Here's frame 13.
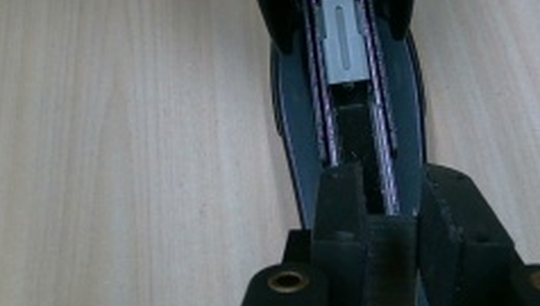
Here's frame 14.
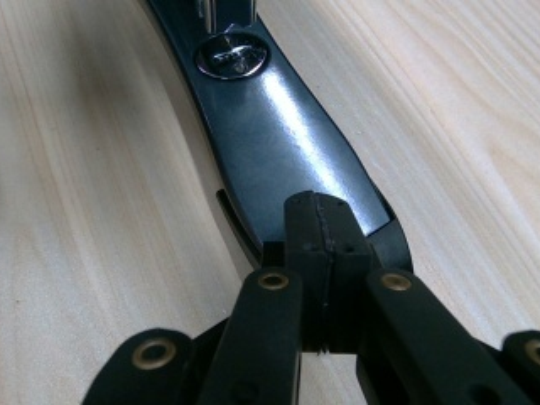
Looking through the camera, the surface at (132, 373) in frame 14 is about 5.3 cm away.
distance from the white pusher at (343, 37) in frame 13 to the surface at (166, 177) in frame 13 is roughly 8.5 cm
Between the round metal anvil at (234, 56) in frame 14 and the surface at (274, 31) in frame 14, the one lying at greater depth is the surface at (274, 31) in frame 14.
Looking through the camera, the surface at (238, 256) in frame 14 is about 12.6 cm away.
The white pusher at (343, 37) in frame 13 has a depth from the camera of 14.5 cm.
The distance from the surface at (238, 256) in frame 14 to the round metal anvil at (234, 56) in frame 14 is 7.5 cm.
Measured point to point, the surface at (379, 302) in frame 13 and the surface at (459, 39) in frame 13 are 12.8 cm apart.
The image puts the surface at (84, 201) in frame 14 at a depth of 13.1 cm.
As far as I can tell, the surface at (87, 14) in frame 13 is 21.9 cm from the camera.
